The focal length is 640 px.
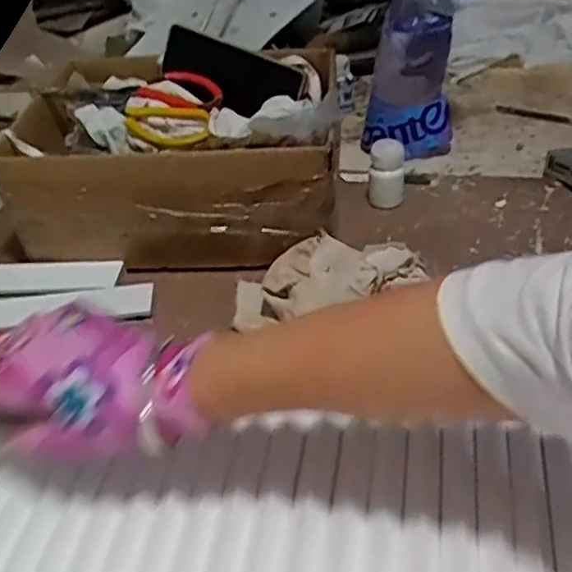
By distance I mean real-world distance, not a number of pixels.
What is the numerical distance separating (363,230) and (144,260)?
0.735ft

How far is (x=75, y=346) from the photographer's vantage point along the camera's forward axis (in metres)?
0.380

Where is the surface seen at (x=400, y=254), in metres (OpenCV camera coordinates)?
(0.097, -0.026, 0.539)

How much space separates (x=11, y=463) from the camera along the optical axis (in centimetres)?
41.0

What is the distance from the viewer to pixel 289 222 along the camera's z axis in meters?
0.596

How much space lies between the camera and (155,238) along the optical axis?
618 mm

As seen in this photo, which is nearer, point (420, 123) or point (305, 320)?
point (305, 320)

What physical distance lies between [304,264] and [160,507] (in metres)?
0.243

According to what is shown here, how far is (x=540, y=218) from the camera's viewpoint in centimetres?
64.5

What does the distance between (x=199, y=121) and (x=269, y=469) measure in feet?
1.305

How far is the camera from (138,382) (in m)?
0.353

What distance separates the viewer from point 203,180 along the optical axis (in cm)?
56.6

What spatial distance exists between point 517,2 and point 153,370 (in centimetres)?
85.3

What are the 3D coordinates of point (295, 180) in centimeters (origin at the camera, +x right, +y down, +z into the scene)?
(0.8, -9.4, 57.3)

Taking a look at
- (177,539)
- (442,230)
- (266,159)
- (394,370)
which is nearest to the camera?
(394,370)

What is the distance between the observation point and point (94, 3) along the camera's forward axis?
1.257m

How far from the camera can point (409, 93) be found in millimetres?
766

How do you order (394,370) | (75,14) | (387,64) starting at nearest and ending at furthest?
1. (394,370)
2. (387,64)
3. (75,14)

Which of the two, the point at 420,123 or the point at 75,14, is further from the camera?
the point at 75,14

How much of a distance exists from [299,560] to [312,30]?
37.95 inches

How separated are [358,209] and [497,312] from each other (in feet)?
1.405

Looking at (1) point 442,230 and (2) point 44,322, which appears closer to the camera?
(2) point 44,322

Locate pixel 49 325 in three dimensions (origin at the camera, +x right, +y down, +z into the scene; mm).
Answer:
(-148, 25, 396)
